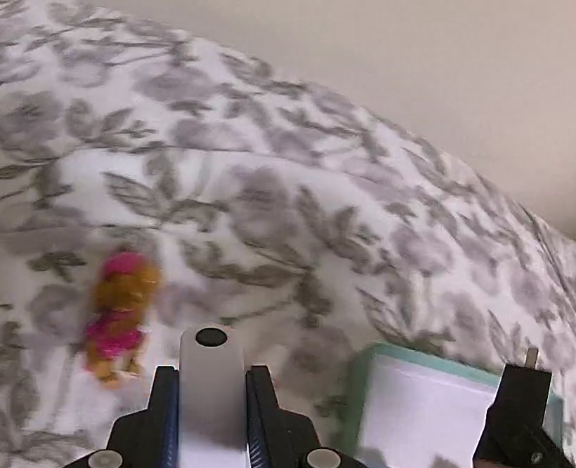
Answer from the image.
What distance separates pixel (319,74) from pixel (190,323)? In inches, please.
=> 12.1
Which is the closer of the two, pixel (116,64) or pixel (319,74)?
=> pixel (116,64)
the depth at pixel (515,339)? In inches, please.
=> 14.9
